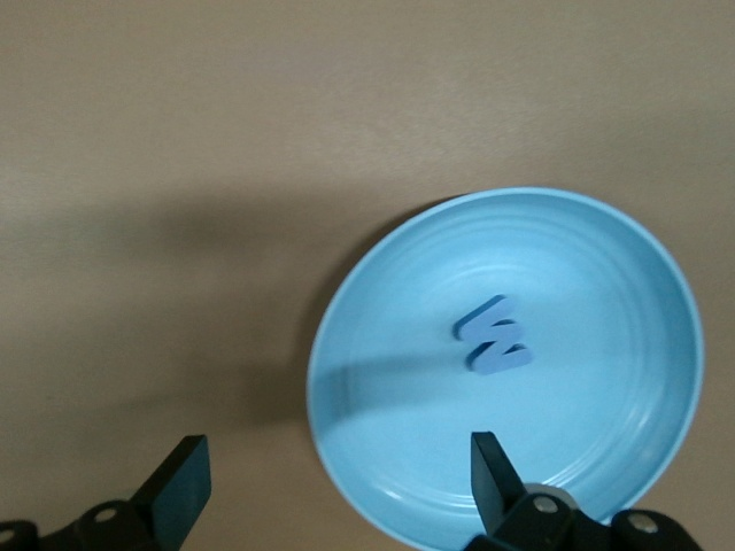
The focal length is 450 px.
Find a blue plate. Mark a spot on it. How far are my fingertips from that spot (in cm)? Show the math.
Where the fingertips would meet: pixel (340, 439), depth ≈ 16.4 cm
Blue plate: pixel (590, 419), depth ≈ 24.5 cm
Forward = object depth − fingertip depth = 24.5 − 16.4 = 8.1 cm
Right of the fingertips ≈ 13.3 cm
Down from the fingertips ≈ 1.9 cm
Total distance = √(forward² + right² + down²) = √(8.1² + 13.3² + 1.9²) = 15.7 cm
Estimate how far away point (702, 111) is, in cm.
21.9
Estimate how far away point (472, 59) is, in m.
0.209
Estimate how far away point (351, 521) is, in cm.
25.6
